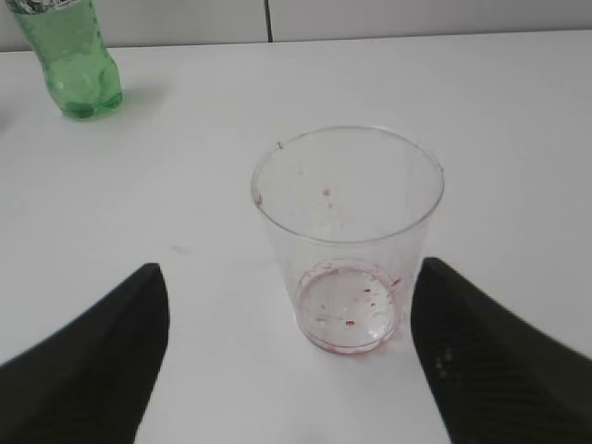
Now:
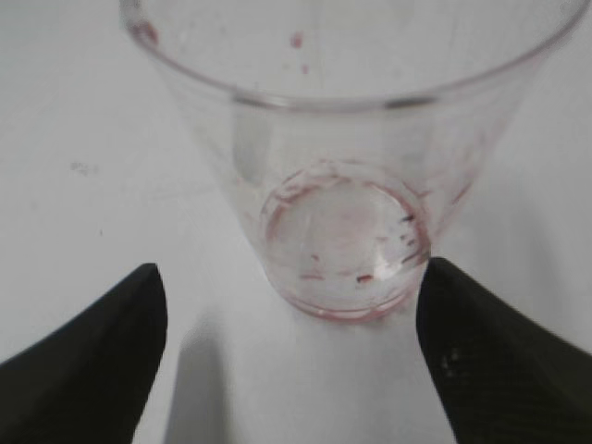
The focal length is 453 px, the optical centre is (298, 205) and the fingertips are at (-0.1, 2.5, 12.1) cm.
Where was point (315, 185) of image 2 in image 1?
[331, 269]
